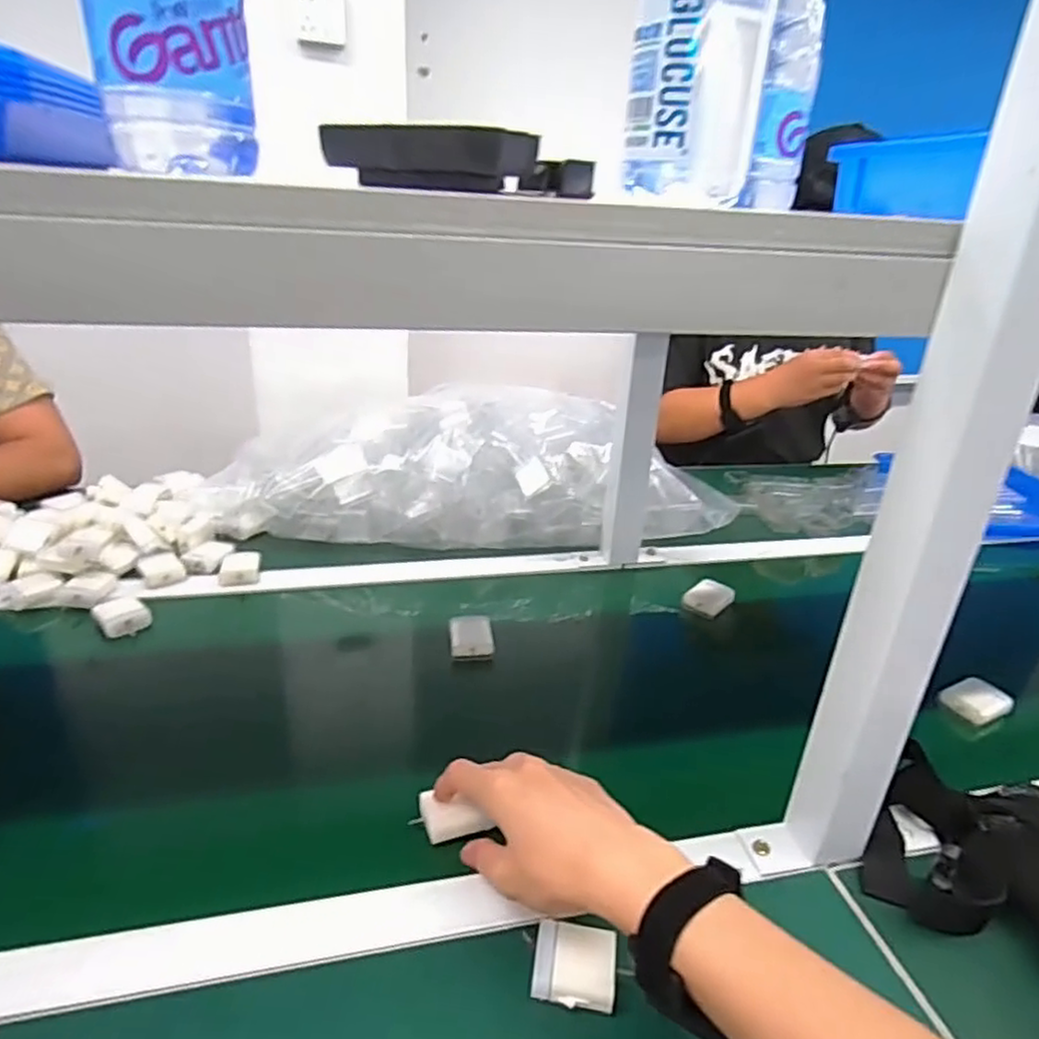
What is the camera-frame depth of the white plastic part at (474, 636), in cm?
72.4
